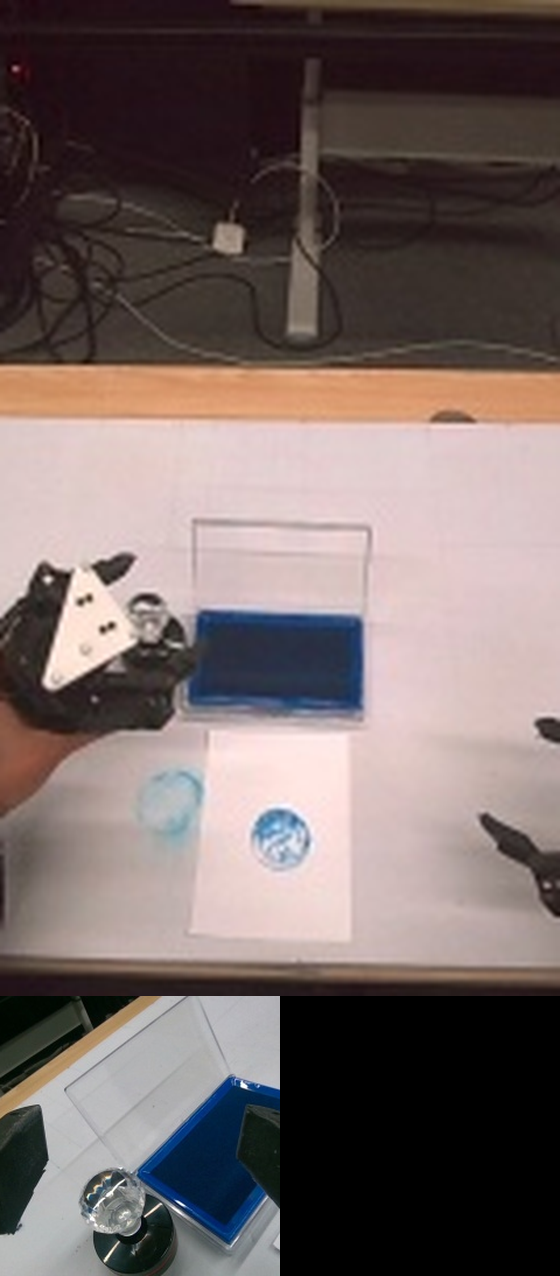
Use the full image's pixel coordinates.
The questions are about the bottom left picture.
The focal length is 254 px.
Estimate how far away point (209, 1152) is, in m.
0.191
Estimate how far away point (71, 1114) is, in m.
0.301
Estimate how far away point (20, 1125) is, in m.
0.082
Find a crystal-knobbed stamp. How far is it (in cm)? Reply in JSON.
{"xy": [120, 1221], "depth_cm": 12.3}
